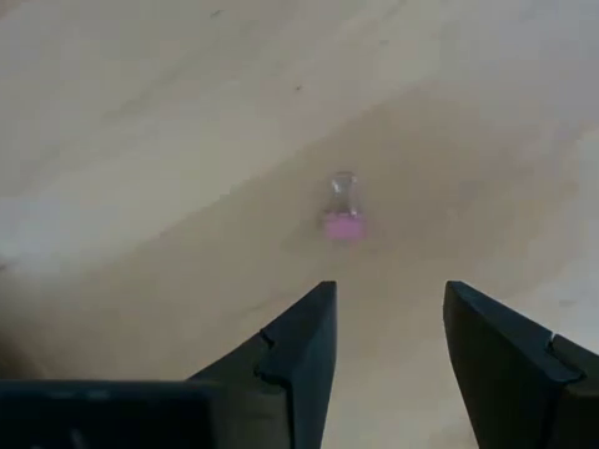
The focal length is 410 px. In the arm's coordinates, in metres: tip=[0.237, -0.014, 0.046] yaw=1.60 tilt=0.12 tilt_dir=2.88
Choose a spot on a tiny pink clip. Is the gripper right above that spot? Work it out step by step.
Tiny pink clip: at (345, 218)
Going straight down, the gripper lands at: (362, 238)
Offset right in the image ≈ -0.007 m
Offset up in the image ≈ 0.008 m
Image right, in the arm's axes = (cos(yaw), sin(yaw)) = (cos(1.60), sin(1.60)) = (-0.029, 1.000)
Image up, in the arm's axes = (-sin(yaw), cos(yaw)) = (-1.000, -0.029)
Move = offset right × image right + offset up × image up = -0.007 × (-0.029, 1.000) + 0.008 × (-1.000, -0.029) = (-0.008, -0.007) m
New position = tip + move = (0.237, -0.014) + (-0.008, -0.007) = (0.229, -0.021) m
Length of the move = √((-0.008)² + (-0.007)²) = 0.011 m
Lined up (within 0.02 m)? 0.011 < 0.02, so yes
